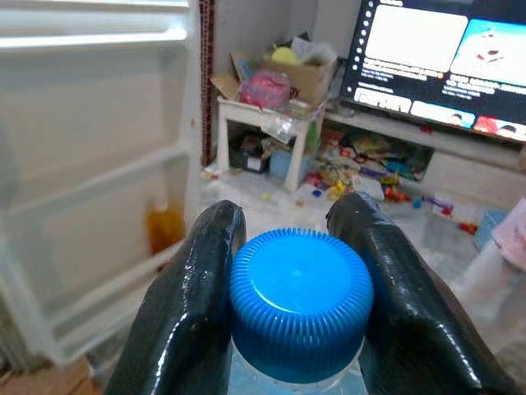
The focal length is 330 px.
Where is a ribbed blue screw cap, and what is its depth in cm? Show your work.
Location: (299, 293)
Edge pixels: (231, 305), (371, 305)
Size in the image = 371 - 231 = 140 px
Actual size ≈ 2.7 cm
Depth = focal length · actual size / size in the image = 330 · 2.7 / 140 = 6.4 cm
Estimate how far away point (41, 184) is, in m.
0.503
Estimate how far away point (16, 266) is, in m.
0.500
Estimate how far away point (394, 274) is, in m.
0.063
